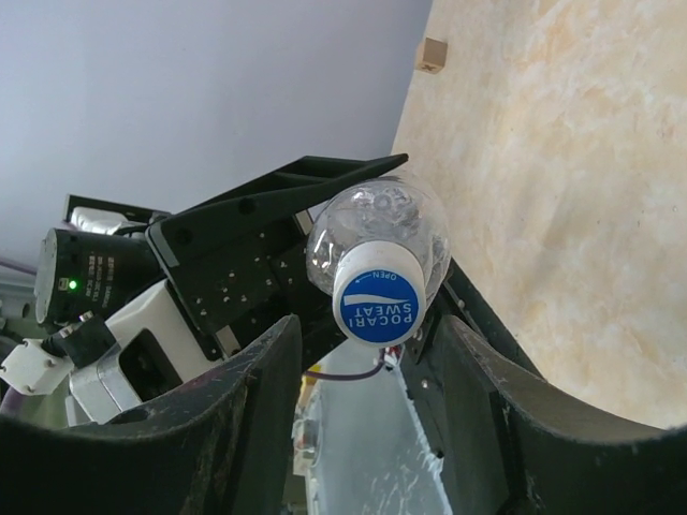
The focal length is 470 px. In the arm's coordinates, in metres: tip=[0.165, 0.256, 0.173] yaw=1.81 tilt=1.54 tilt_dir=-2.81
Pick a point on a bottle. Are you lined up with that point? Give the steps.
Bottle: at (378, 244)
Spot straight below the gripper: (371, 324)
Offset right in the picture ≈ 0.011 m
Offset up in the picture ≈ 0.024 m
Picture right, in the arm's axes = (cos(yaw), sin(yaw)) = (cos(1.81), sin(1.81)) = (-0.237, 0.972)
Picture up, in the arm's axes = (-sin(yaw), cos(yaw)) = (-0.972, -0.237)
Move = offset right × picture right + offset up × picture up = 0.011 × (-0.237, 0.972) + 0.024 × (-0.972, -0.237) = (-0.026, 0.005) m
Goal = tip + move = (0.165, 0.256) + (-0.026, 0.005) = (0.139, 0.261) m
Distance to move = √((-0.026)² + 0.005²) = 0.026 m
Lined up (within 0.02 m)? 0.026 ≥ 0.02, so no
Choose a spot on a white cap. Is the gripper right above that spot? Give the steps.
White cap: at (378, 284)
Spot straight below the gripper: (371, 324)
Offset right in the picture ≈ 0.012 m
Offset up in the picture ≈ 0.007 m
Picture right, in the arm's axes = (cos(yaw), sin(yaw)) = (cos(1.81), sin(1.81)) = (-0.237, 0.972)
Picture up, in the arm's axes = (-sin(yaw), cos(yaw)) = (-0.972, -0.237)
Move = offset right × picture right + offset up × picture up = 0.012 × (-0.237, 0.972) + 0.007 × (-0.972, -0.237) = (-0.010, 0.010) m
Goal = tip + move = (0.165, 0.256) + (-0.010, 0.010) = (0.155, 0.266) m
Distance to move = √((-0.010)² + 0.010²) = 0.014 m
Lined up (within 0.02 m)? 0.014 < 0.02, so yes
